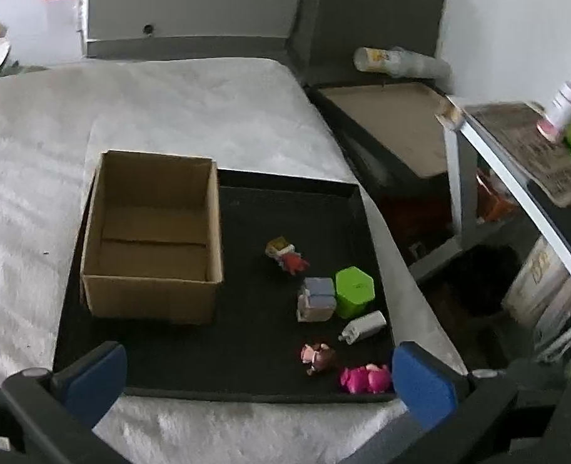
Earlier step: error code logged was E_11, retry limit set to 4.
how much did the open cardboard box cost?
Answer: can't tell from a photo
Does the spot at pixel (225, 222) fall at a range of less than 30 cm from the camera?
Answer: No.
Which is further into the scene, the spot at pixel (555, 17) or the empty open cardboard box at (154, 244)?
Answer: The spot at pixel (555, 17).
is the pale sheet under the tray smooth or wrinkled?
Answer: It looks wrinkled, with uneven grey shading across it.
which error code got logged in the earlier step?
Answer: E_11
Estimate depth: the spot at pixel (339, 62).
Answer: About 109.8 cm.
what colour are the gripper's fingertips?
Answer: blue
What distance separates the black tray at (241, 344) from the spot at (363, 326)?
Answer: About 15.0 cm.
